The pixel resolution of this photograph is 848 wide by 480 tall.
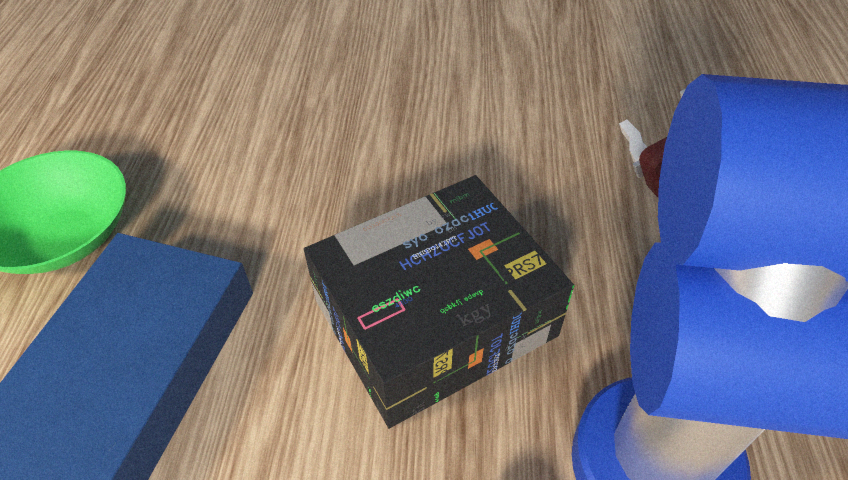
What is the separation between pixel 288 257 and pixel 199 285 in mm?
105

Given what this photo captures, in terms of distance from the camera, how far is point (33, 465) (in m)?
0.461

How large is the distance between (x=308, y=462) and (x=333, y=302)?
5.07 inches

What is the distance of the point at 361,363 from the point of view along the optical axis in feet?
1.697

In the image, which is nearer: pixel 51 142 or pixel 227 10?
pixel 51 142

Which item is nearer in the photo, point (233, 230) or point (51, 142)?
point (233, 230)

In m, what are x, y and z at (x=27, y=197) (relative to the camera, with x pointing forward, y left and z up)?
(0.674, 0.418, 0.045)

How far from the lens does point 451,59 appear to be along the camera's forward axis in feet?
2.812

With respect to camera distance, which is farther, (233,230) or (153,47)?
(153,47)

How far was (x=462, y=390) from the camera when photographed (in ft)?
1.805

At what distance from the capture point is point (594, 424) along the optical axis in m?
0.494

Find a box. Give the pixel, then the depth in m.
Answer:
(436, 296), 0.514 m

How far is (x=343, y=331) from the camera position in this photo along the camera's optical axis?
0.534m

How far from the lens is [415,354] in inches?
18.93

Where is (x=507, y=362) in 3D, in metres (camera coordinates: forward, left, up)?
(0.562, -0.073, -0.108)

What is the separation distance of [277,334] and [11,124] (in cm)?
47.1

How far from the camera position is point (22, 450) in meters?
0.468

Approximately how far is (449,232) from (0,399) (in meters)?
0.378
